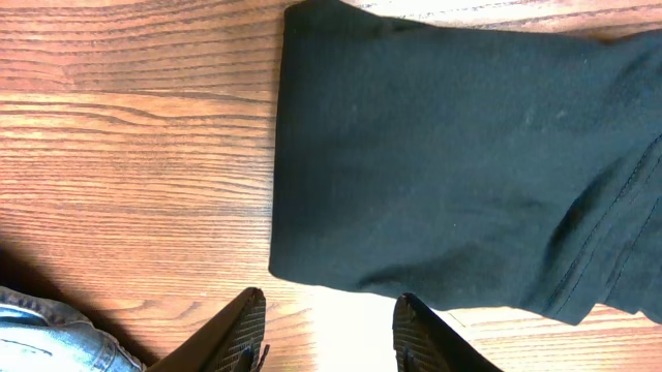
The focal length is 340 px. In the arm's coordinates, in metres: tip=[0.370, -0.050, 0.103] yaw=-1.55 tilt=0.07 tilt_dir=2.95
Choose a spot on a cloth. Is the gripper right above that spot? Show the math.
Cloth: pixel (468, 181)
Where the gripper would land: (334, 151)
Gap right in the picture: about 0.079 m
Gap up in the picture: about -0.017 m
Picture right, in the arm's axes = (cos(yaw), sin(yaw)) = (cos(-1.55), sin(-1.55)) = (0.021, -1.000)
Picture up, in the arm's axes = (-sin(yaw), cos(yaw)) = (1.000, 0.021)
Move = gap right * picture right + gap up * picture up = 0.079 * (0.021, -1.000) + (-0.017) * (1.000, 0.021) = (-0.015, -0.079) m
Goal = tip + move = (0.370, -0.050) + (-0.015, -0.079) = (0.355, -0.129) m
Distance to move = sqrt((-0.015)^2 + (-0.079)^2) = 0.080 m
Lined up (within 0.02 m)? 0.080 >= 0.02, so no
